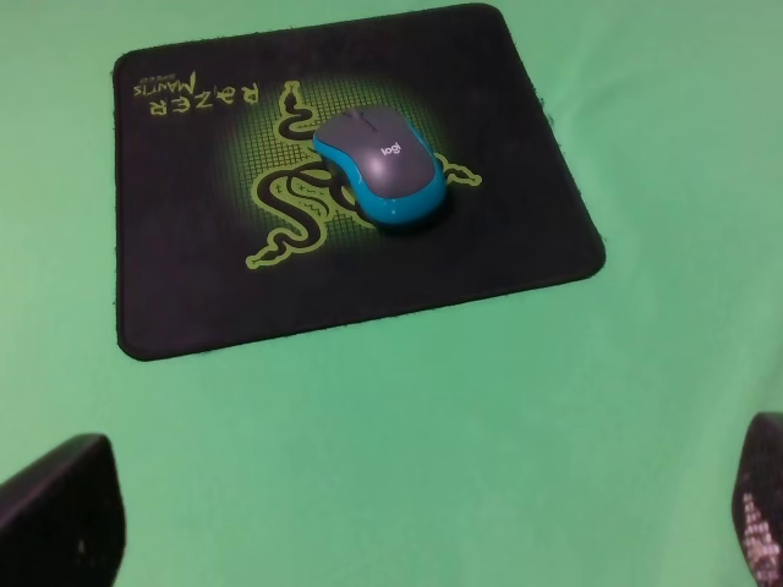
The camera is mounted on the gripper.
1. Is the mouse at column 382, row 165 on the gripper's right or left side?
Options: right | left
left
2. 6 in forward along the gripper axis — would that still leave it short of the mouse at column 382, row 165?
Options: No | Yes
Yes
